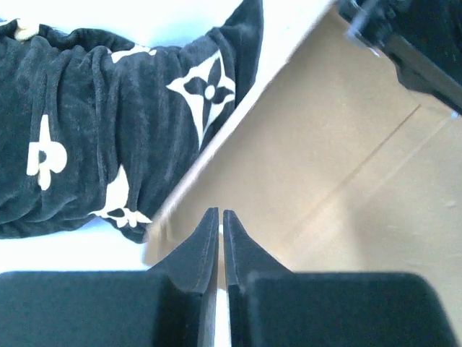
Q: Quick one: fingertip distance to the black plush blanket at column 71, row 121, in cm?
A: 39 cm
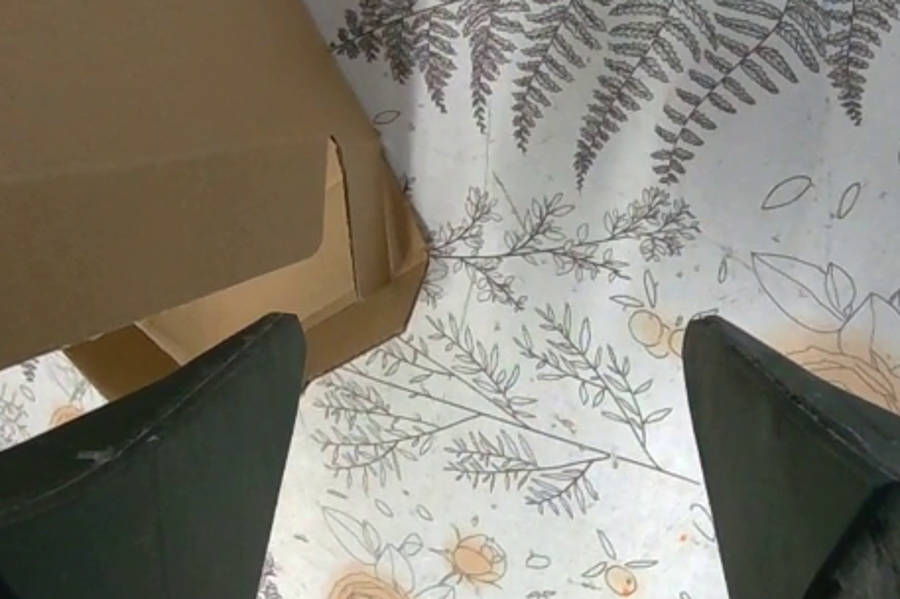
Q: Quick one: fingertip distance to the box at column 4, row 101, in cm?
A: 9 cm
